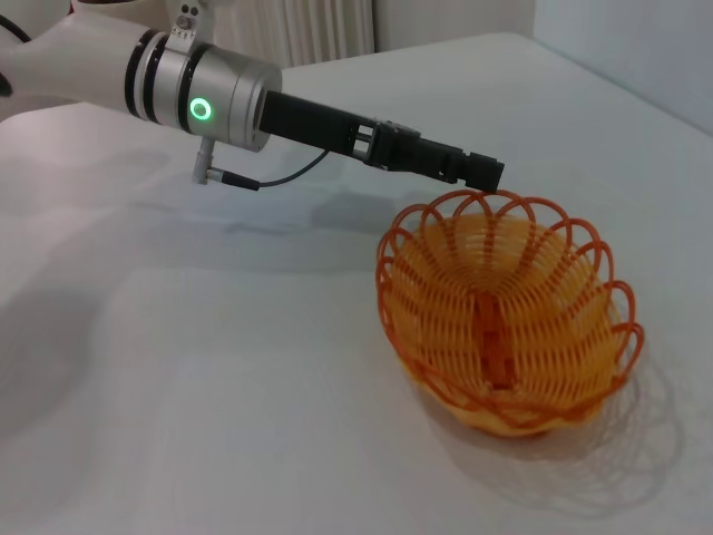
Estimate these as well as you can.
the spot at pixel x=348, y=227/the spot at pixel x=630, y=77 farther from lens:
the spot at pixel x=630, y=77
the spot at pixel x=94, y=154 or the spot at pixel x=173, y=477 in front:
the spot at pixel x=173, y=477
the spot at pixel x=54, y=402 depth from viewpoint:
35.4 cm
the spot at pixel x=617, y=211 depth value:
46.8 cm
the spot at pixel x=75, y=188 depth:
55.6 cm
